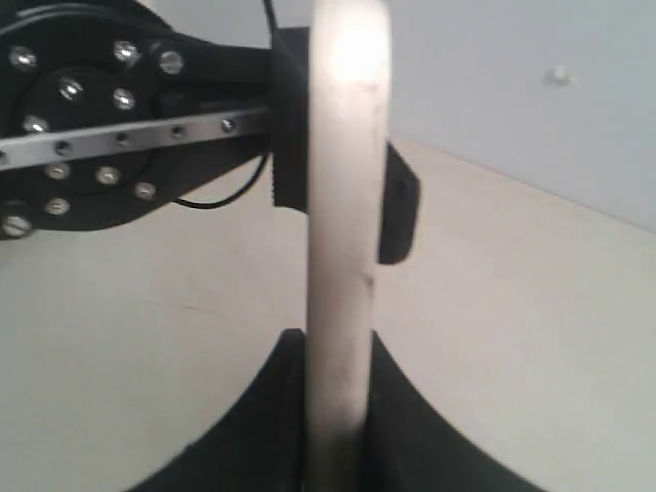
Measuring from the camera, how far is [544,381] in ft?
1.146

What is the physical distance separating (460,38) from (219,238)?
36.3cm

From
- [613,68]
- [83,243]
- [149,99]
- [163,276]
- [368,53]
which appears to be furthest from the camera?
[83,243]

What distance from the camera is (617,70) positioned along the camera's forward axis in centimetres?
37.5

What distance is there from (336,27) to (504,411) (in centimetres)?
33.1

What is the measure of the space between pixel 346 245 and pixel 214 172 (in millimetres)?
120

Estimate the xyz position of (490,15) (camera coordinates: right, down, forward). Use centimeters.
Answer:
(14.8, -19.1, 46.1)

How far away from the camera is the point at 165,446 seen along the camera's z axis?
39.8cm

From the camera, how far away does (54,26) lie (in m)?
0.148

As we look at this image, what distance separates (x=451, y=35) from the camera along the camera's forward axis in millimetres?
523

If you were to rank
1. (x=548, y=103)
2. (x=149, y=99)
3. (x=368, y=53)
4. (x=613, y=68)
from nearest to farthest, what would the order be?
(x=368, y=53)
(x=149, y=99)
(x=613, y=68)
(x=548, y=103)

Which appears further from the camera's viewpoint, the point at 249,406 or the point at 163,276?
the point at 163,276

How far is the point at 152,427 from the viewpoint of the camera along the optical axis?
0.417 metres

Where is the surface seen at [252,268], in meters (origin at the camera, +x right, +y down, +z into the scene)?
(-0.083, 0.046, 0.565)

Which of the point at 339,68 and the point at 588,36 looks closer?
the point at 339,68

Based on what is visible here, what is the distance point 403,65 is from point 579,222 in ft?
0.952

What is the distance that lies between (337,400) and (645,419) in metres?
0.309

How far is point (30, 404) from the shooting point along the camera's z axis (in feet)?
1.595

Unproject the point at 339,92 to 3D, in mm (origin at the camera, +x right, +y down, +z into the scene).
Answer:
(2, -18, 69)

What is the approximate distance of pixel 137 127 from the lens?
16.3cm

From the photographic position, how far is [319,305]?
0.079m

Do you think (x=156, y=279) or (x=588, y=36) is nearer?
(x=588, y=36)

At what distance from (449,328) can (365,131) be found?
0.367 m
